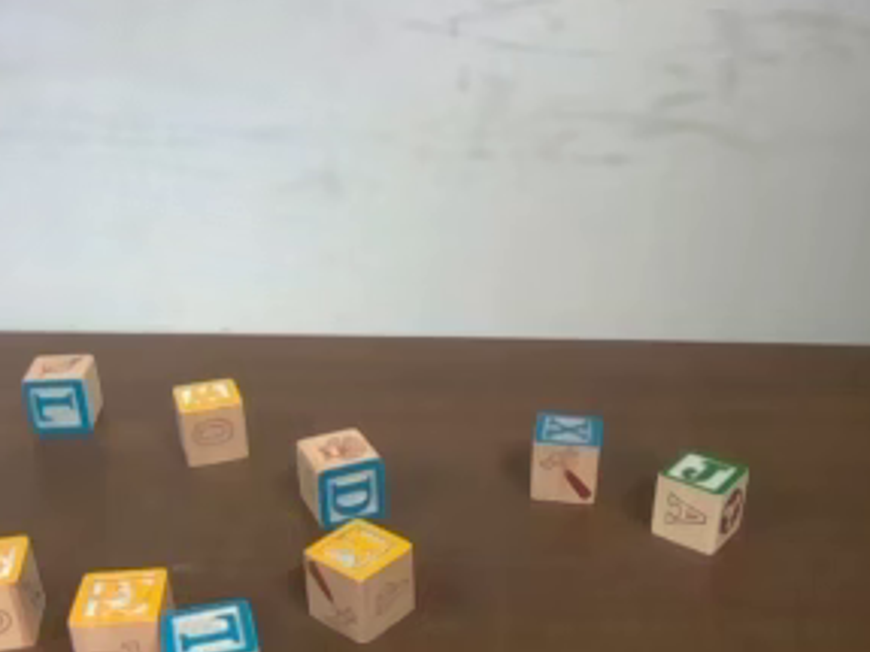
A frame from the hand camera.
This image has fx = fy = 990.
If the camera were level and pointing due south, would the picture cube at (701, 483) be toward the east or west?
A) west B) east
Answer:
A) west
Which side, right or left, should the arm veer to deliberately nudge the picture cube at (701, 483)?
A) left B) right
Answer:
B) right
